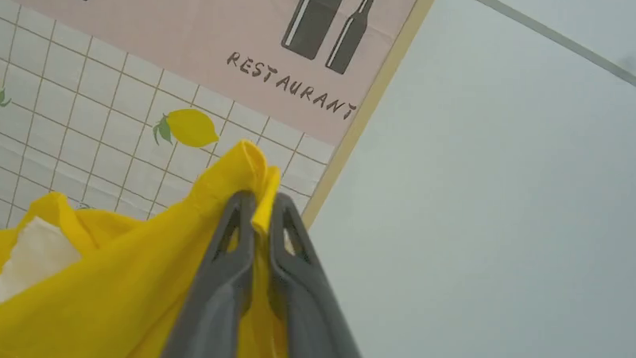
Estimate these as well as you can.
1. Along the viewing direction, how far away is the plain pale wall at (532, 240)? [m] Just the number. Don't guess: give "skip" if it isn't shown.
0.800
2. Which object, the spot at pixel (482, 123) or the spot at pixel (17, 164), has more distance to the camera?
spot at pixel (482, 123)
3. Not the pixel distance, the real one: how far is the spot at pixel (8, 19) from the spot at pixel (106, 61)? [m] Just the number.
0.137
